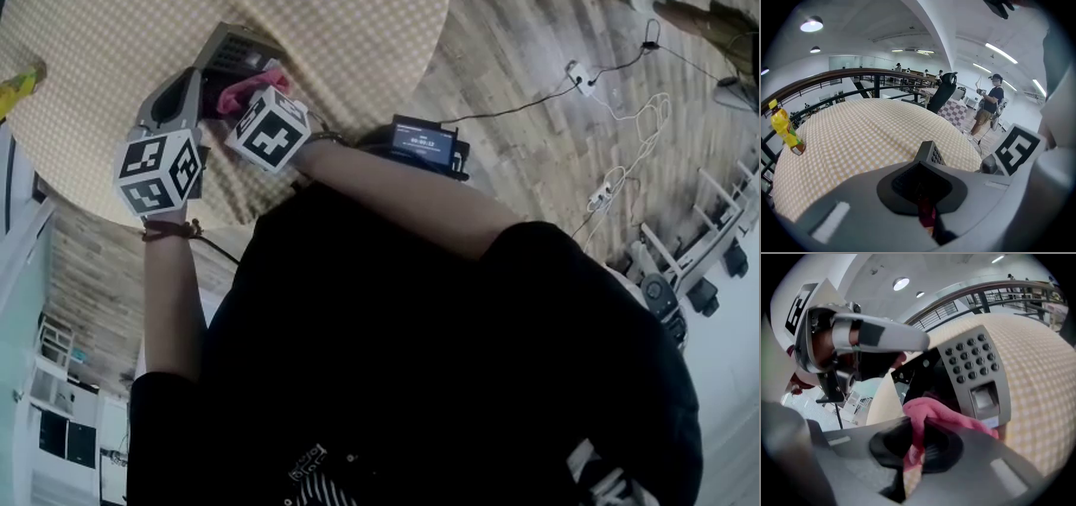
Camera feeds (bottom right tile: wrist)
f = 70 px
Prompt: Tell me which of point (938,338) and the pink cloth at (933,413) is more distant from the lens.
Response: Point (938,338) is more distant.

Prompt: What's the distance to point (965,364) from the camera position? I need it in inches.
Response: Close to 3.4 in.

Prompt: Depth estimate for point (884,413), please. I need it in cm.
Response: It's roughly 29.8 cm from the lens.

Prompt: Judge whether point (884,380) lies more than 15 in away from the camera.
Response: Yes.

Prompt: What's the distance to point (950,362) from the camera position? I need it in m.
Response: 0.093 m.

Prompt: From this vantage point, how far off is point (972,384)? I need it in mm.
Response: 85 mm or so.

